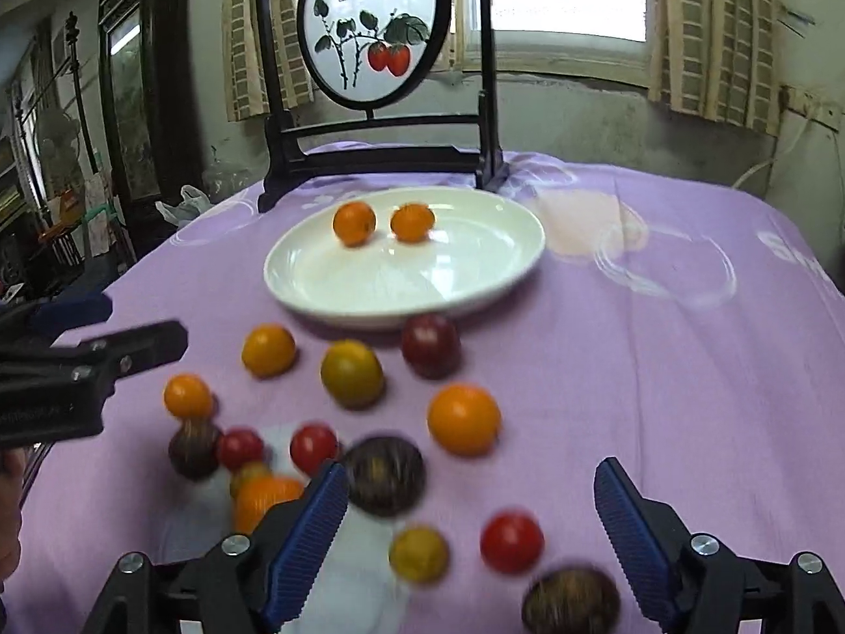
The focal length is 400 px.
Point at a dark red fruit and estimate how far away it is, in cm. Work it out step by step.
Position in the image: (429, 337)
Endpoints: (430, 314), (430, 378)
Size in pixels = 378 - 314 = 64 px
True size ≈ 4.0 cm
Depth = focal length × true size / size in pixels = 400 × 4.0 / 64 = 25.0 cm
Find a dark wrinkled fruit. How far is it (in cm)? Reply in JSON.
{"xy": [569, 610], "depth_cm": 13.5}
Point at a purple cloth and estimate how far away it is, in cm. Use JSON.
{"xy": [699, 352], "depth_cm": 26.0}
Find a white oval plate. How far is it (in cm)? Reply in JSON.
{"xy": [482, 243], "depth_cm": 37.8}
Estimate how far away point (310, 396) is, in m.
0.251
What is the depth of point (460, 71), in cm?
90.1
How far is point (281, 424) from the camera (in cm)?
23.3
